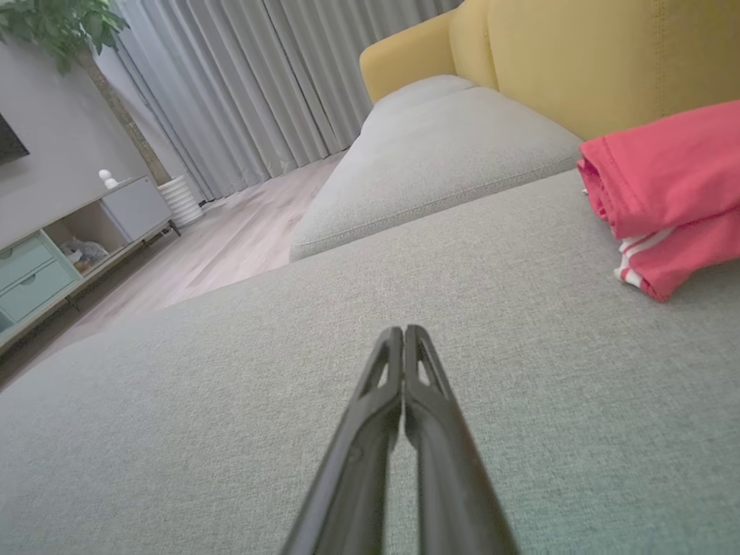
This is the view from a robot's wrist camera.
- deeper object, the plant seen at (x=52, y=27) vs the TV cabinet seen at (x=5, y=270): The plant.
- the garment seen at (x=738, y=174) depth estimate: 0.18 m.
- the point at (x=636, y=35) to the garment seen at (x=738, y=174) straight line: 0.44 m.
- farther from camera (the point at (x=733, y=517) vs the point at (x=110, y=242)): The point at (x=110, y=242).
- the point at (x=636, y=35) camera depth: 0.49 m.
